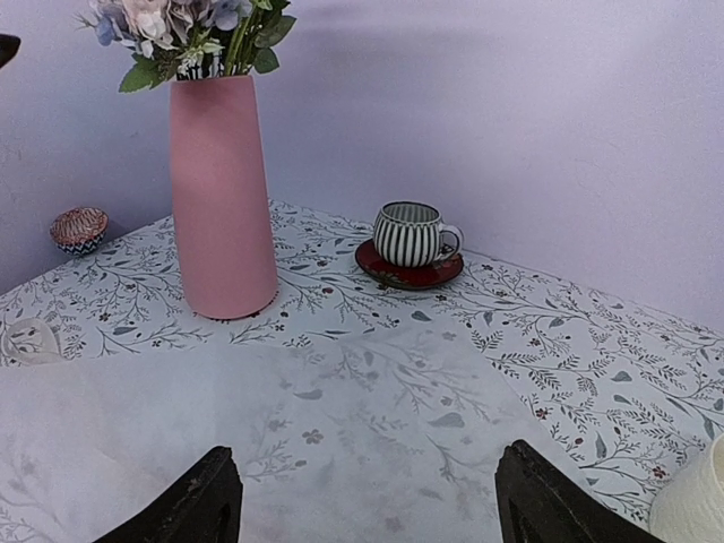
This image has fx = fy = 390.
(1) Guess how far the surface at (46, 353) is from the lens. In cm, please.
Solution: about 35.0 cm
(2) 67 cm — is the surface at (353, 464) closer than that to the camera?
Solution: yes
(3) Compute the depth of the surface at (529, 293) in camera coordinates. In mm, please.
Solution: about 520 mm
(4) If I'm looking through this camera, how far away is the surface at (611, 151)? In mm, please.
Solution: about 442 mm
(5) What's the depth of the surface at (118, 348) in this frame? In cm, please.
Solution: about 37.7 cm
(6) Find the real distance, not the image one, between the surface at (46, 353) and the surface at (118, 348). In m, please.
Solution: about 0.104 m
